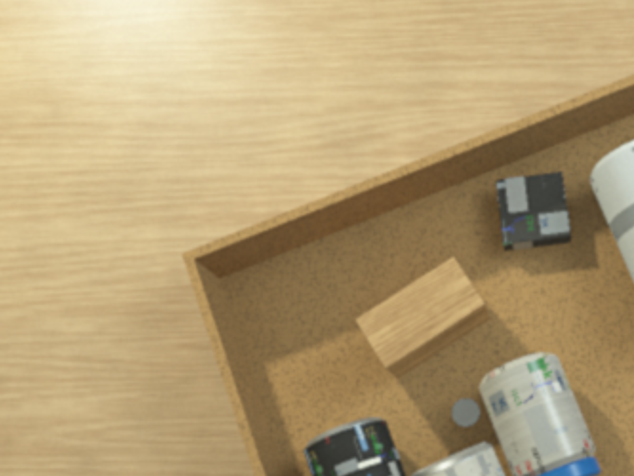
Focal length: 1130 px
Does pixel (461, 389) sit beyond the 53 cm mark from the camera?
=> yes
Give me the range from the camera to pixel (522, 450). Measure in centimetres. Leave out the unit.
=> 89.4
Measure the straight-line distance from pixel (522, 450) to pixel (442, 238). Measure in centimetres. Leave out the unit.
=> 22.2
